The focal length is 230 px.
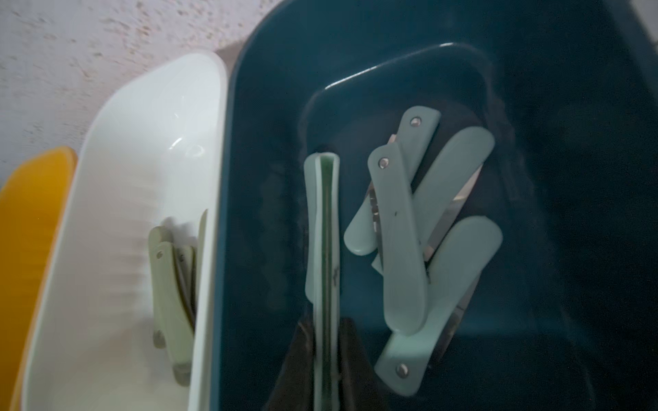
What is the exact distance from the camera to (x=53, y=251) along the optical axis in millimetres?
178

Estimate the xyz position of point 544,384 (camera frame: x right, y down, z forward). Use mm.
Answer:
(99, 78, 104)

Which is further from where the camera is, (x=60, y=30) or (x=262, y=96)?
(x=60, y=30)

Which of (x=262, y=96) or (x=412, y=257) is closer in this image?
(x=412, y=257)

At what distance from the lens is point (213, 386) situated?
9.8 cm

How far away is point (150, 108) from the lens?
0.21 metres

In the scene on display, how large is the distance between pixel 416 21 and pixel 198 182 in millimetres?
218

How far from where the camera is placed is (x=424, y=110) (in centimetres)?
14.6

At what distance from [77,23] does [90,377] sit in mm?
275

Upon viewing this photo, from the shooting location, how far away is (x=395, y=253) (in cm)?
12.5

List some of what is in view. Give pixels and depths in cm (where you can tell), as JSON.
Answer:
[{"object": "teal-blue tub", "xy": [271, 106], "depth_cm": 16.3}, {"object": "mint fruit knife", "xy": [323, 249]}]

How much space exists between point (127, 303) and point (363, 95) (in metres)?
0.27

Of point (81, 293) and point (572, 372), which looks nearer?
point (572, 372)

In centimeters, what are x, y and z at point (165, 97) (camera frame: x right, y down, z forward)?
(-14.3, -8.6, 20.4)

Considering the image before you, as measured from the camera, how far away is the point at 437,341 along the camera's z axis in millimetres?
122

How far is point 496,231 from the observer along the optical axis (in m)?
0.12

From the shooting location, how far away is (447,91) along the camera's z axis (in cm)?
14.9
